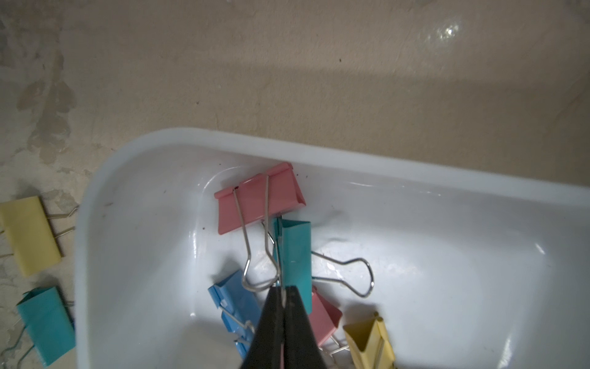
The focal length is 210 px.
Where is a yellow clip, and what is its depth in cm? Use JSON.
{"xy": [371, 351], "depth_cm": 12.8}
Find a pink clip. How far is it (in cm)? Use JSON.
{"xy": [285, 196], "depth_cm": 11.0}
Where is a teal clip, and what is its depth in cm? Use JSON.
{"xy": [300, 256], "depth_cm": 11.2}
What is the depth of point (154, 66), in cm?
11.8
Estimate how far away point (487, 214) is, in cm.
11.6
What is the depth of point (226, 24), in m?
0.111
